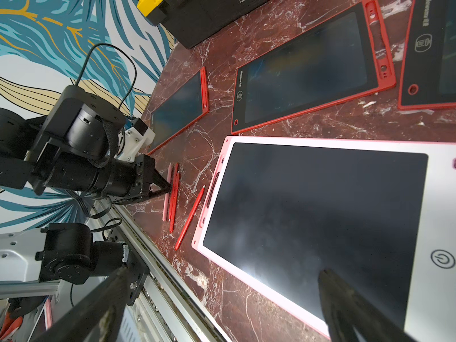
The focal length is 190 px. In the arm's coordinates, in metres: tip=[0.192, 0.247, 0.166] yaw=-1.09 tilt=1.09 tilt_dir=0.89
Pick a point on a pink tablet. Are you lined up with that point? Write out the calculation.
Pink tablet: pixel (323, 225)
Going straight down, the gripper lands at: (310, 278)
Gap right in the image: about 0.023 m
Gap up in the image: about 0.048 m
Image right, in the arm's axes = (cos(yaw), sin(yaw)) = (cos(-1.09), sin(-1.09)) = (0.462, -0.887)
Image up, in the arm's axes = (-sin(yaw), cos(yaw)) = (0.887, 0.462)
Move = gap right * image right + gap up * image up = 0.023 * (0.462, -0.887) + 0.048 * (0.887, 0.462) = (0.053, 0.002) m
New position = tip + move = (0.192, 0.247) + (0.053, 0.002) = (0.245, 0.249) m
Length of the move = sqrt(0.053^2 + 0.002^2) = 0.053 m
Lined up (within 0.02 m)? 0.053 >= 0.02, so no
